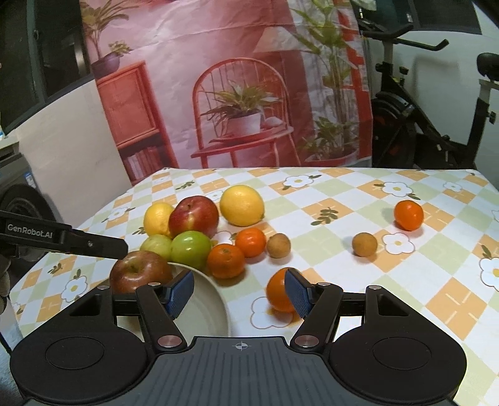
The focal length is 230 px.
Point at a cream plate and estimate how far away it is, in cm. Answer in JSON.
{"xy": [205, 312], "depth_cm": 20.5}
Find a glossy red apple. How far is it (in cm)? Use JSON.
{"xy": [195, 215], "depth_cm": 27.9}
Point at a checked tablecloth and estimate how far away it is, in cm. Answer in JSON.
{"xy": [327, 250], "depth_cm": 24.8}
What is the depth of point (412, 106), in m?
0.819
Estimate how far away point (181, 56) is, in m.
0.709
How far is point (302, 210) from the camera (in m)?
0.330
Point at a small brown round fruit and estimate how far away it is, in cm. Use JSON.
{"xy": [278, 246], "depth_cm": 24.4}
